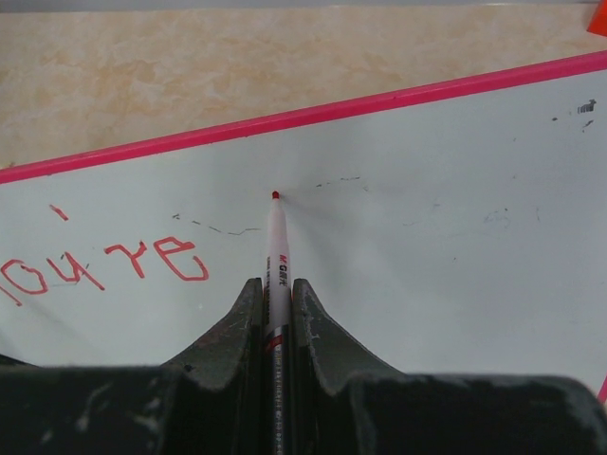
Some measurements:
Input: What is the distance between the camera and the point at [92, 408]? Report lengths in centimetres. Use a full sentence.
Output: Along the camera's viewing axis, the point at [92, 408] is 3.1 cm out.
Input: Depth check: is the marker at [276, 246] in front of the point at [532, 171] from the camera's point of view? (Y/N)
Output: Y
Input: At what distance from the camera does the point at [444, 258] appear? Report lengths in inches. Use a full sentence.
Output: From the viewpoint of this photo, the point at [444, 258] is 8.7 in away.
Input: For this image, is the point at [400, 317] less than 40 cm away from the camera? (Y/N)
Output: Y
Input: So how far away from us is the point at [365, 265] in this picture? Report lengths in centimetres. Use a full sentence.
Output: Along the camera's viewing axis, the point at [365, 265] is 22.5 cm out.
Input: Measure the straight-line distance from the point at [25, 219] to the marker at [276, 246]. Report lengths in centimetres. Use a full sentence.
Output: A straight line from the point at [25, 219] to the marker at [276, 246] would be 14.9 cm long.
